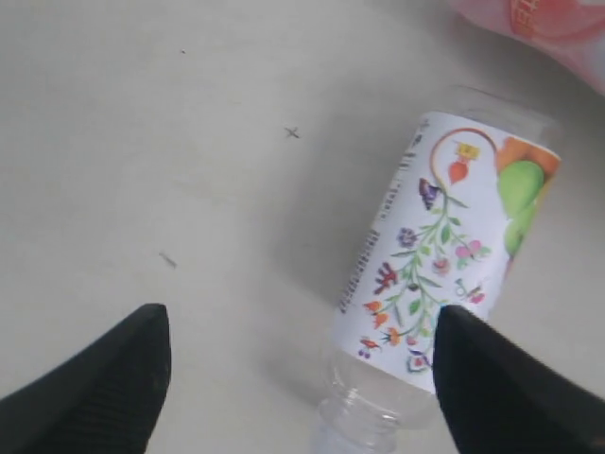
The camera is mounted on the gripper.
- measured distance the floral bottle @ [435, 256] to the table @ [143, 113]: 0.21 m
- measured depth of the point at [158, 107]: 0.30 m
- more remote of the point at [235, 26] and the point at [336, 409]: the point at [235, 26]
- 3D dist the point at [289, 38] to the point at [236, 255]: 0.14 m
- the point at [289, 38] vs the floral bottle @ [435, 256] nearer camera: the floral bottle @ [435, 256]
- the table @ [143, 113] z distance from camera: 0.30 m
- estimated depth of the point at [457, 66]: 0.26 m
